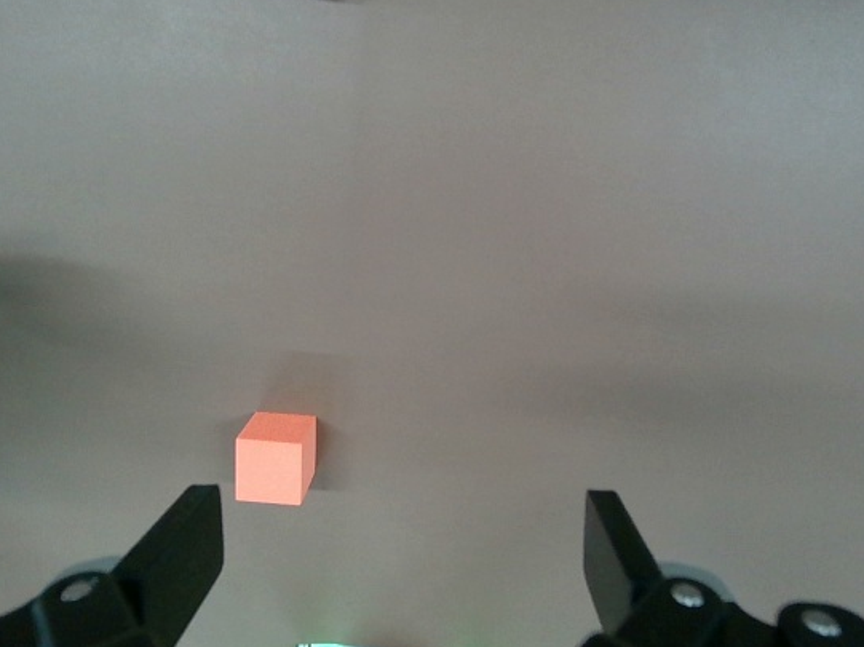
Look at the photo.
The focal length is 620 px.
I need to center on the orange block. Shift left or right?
left

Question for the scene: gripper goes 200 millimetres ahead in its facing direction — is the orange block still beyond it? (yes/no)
yes

